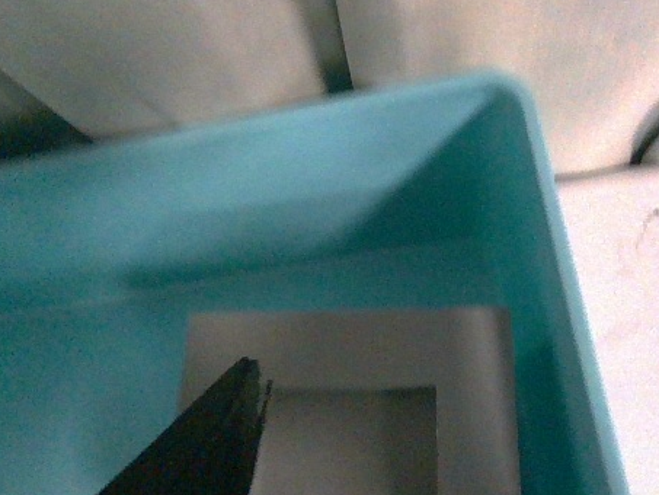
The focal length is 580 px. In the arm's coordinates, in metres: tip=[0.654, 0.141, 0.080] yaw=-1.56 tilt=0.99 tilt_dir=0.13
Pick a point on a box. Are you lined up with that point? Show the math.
Box: at (348, 350)
Spot straight below the gripper: (457, 414)
Error right in the image ≈ -0.030 m
Error up in the image ≈ 0.017 m
Image right, in the arm's axes = (cos(yaw), sin(yaw)) = (cos(-1.56), sin(-1.56)) = (0.011, -1.000)
Image up, in the arm's axes = (-sin(yaw), cos(yaw)) = (1.000, 0.011)
Move = error right × image right + error up × image up = -0.030 × (0.011, -1.000) + 0.017 × (1.000, 0.011) = (0.017, 0.030) m
Target = tip + move = (0.654, 0.141) + (0.017, 0.030) = (0.671, 0.171) m
Distance to move = √(0.017² + 0.030²) = 0.034 m
Lined up (within 0.02 m)? 0.034 ≥ 0.02, so no
